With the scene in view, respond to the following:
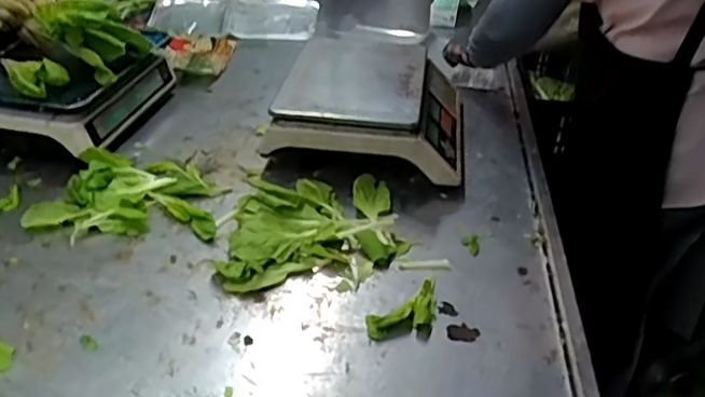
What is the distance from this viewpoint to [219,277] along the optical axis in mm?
775

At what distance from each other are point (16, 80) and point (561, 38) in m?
0.979

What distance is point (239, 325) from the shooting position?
2.362 feet

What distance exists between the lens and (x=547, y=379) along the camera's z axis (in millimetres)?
666

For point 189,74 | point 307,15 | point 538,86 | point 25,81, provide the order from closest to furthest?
point 25,81
point 189,74
point 538,86
point 307,15

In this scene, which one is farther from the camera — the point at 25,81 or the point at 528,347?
the point at 25,81

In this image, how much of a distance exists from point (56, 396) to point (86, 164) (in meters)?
0.430

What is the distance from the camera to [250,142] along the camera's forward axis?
105.9 cm

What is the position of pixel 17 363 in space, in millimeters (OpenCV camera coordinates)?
(-358, 176, 664)

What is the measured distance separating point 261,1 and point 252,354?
117.8cm

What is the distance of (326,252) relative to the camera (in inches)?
31.85

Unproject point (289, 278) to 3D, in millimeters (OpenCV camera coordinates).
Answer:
(-80, 101, 784)

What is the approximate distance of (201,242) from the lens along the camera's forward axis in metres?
0.841

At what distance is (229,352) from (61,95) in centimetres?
59.8

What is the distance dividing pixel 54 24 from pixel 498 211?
77.1cm

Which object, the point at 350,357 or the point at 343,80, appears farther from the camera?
the point at 343,80

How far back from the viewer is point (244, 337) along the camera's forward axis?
0.705 meters

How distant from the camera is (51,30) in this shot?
1.024 m

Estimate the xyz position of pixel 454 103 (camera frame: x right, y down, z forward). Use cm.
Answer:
(18.7, -17.5, 114.0)

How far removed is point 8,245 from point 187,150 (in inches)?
12.54

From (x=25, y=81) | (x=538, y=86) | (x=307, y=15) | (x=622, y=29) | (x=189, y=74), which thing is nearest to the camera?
(x=622, y=29)

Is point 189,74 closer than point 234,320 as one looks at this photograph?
No

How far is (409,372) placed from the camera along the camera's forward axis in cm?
66.7
